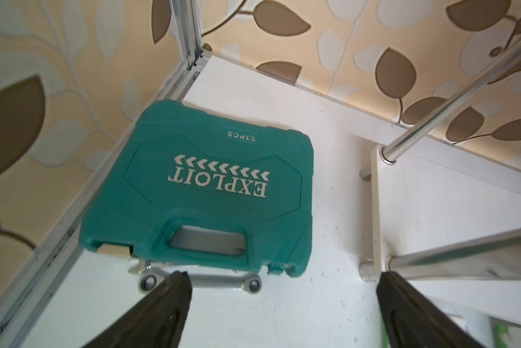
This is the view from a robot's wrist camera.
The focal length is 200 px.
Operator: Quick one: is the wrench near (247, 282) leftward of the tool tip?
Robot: Yep
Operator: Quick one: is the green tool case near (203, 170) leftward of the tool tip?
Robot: Yep
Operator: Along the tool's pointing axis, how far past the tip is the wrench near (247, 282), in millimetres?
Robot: Around 99 mm to go.
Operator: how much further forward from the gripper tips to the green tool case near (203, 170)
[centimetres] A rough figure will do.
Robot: Around 16 cm to go.
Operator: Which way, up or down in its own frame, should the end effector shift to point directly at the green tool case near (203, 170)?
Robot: Move the gripper down.
